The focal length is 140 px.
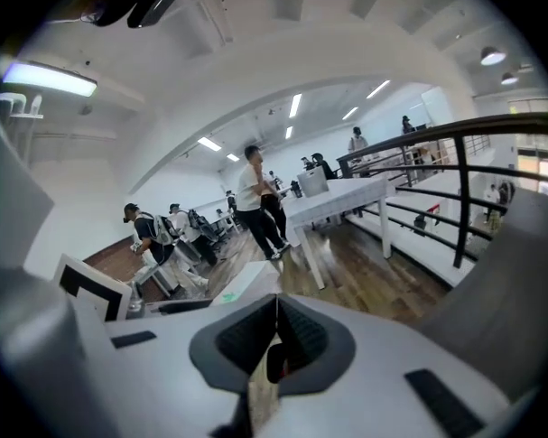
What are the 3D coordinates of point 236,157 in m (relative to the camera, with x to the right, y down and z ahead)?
(-1.528, -2.478, 5.189)

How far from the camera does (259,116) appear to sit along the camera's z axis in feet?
12.512

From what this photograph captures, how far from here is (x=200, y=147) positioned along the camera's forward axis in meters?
3.852

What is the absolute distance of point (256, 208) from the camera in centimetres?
175.9

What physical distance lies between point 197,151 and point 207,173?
1.481 meters

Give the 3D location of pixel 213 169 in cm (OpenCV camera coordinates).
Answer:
(-277.8, -229.7, 585.8)

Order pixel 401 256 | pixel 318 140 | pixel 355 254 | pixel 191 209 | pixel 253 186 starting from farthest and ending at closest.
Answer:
pixel 318 140, pixel 191 209, pixel 253 186, pixel 355 254, pixel 401 256

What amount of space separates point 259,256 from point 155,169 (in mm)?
2259

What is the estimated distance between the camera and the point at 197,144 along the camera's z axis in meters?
3.251

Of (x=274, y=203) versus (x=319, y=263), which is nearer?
(x=319, y=263)

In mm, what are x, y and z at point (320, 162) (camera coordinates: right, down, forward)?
(748, -922, 2052)

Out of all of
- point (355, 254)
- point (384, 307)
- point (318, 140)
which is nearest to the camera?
point (384, 307)

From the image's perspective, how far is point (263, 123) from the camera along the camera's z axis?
427.2 centimetres

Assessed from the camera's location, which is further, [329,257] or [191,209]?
[191,209]

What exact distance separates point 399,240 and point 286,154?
5.339 meters

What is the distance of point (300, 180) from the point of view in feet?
4.054

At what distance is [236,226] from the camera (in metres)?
4.970

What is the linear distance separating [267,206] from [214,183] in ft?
14.881

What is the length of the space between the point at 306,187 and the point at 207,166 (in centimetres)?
569.3

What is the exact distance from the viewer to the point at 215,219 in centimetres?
479.6

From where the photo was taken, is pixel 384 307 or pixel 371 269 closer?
pixel 384 307

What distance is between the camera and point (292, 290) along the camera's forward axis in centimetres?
125.7

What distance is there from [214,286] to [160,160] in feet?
6.911
